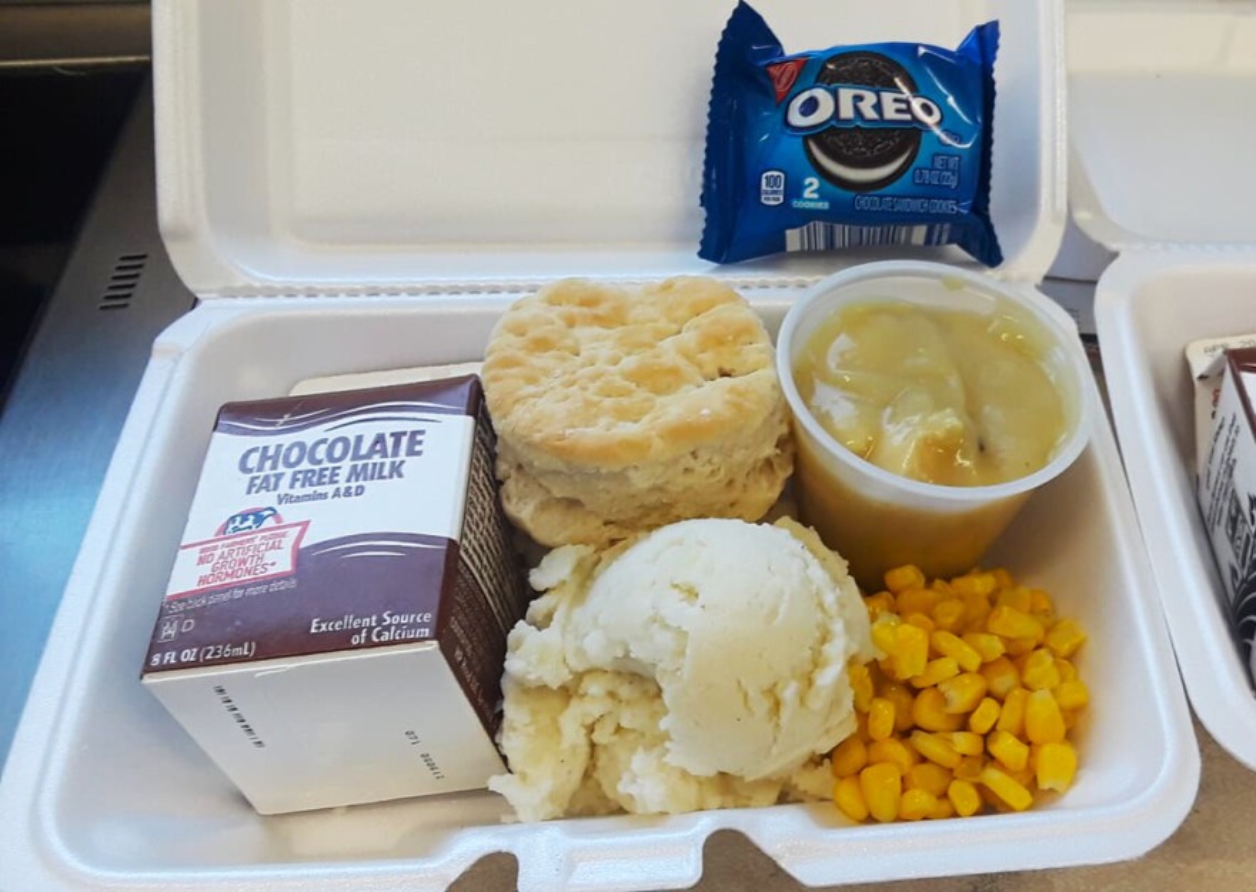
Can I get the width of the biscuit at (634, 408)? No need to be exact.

approx. 7 centimeters

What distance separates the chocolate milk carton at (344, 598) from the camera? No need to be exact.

approx. 34 centimeters

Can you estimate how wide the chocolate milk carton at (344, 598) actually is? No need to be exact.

approx. 8 centimeters

